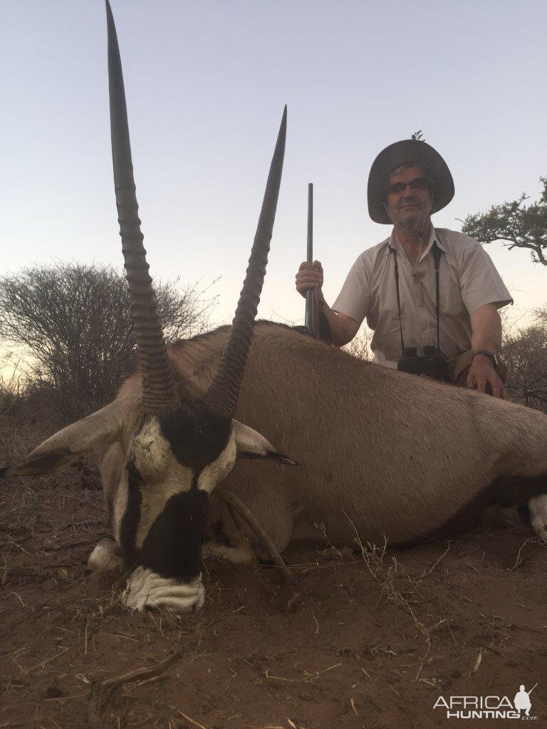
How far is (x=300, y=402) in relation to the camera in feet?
12.4

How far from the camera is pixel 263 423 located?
3613mm

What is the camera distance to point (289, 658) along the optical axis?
2305mm

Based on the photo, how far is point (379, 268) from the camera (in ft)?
20.2

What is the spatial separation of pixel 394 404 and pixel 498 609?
5.05 ft

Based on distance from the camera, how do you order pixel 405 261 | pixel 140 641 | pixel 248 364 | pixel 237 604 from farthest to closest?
pixel 405 261 → pixel 248 364 → pixel 237 604 → pixel 140 641

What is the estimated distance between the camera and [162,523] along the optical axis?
2.63 meters

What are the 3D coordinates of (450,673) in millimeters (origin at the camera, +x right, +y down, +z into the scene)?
(665, 1160, 2180)

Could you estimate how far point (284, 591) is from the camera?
3072 mm

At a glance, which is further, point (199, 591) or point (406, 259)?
point (406, 259)

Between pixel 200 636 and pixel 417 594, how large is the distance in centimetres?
117

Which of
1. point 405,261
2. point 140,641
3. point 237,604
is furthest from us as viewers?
point 405,261

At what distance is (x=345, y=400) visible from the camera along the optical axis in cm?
392

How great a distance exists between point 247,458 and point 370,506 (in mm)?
1035

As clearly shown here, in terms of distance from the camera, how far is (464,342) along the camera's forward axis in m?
6.01

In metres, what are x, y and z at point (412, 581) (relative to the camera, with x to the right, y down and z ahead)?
(0.73, 1.14, 3.06)

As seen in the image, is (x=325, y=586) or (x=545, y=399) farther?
(x=545, y=399)

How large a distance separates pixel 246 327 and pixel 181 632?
1.55 metres

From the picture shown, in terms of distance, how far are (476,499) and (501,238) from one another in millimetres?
17514

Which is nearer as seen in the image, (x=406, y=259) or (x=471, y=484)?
(x=471, y=484)

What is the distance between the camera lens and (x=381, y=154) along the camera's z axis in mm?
6176

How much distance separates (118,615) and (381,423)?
2110 mm

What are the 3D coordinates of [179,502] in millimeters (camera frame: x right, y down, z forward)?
(-426, 625, 2619)
